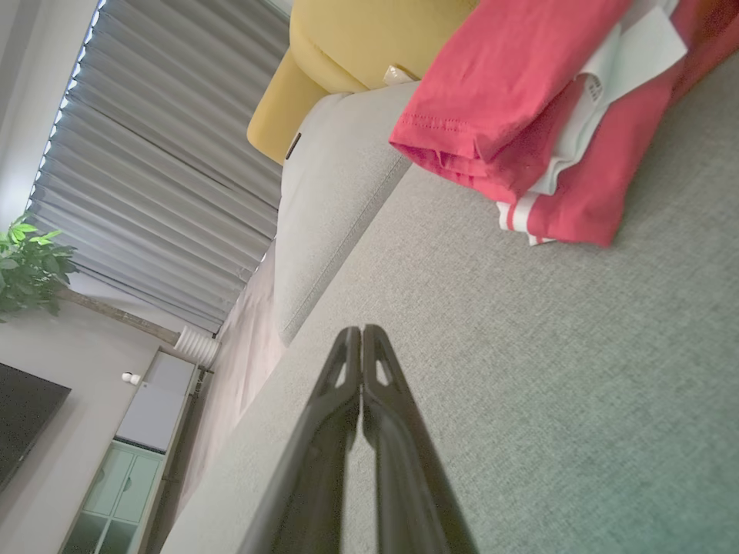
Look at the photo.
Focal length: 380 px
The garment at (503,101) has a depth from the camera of 0.18 m.
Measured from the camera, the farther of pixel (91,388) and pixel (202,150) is pixel (202,150).
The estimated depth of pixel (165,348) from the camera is 3.01 m.
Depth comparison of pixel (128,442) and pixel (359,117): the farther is pixel (128,442).
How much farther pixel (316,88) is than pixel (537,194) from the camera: 2.45 m.
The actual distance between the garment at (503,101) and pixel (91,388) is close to 3.45 m.
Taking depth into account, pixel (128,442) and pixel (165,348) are 0.97 m apart.
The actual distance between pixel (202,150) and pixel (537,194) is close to 3.84 m.
